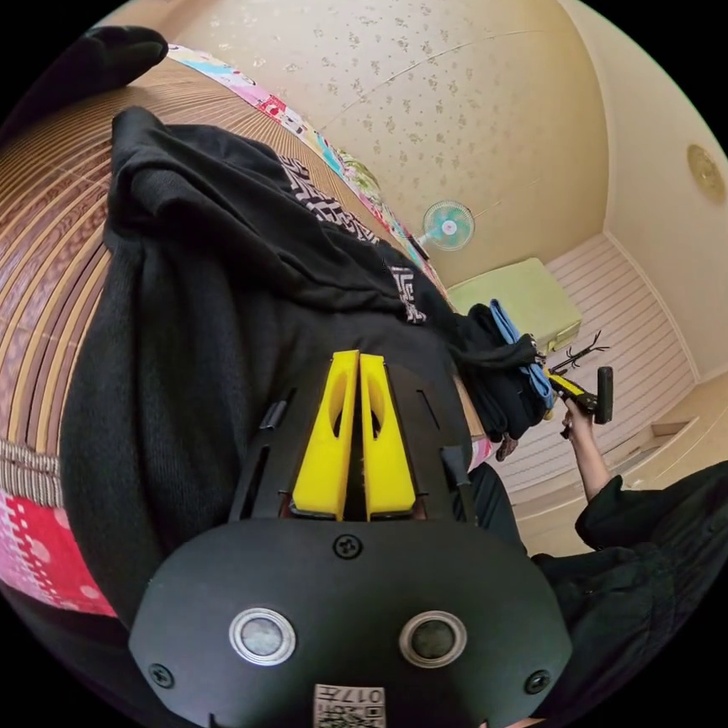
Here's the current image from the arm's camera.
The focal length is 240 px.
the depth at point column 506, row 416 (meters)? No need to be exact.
Looks like 0.53 meters.
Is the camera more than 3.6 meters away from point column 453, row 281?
no
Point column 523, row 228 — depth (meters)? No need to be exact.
Around 1.72 meters.
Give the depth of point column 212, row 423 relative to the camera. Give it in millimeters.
The depth is 82 millimeters.
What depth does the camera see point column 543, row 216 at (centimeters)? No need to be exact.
Approximately 160 centimeters.
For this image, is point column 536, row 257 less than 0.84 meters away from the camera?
no
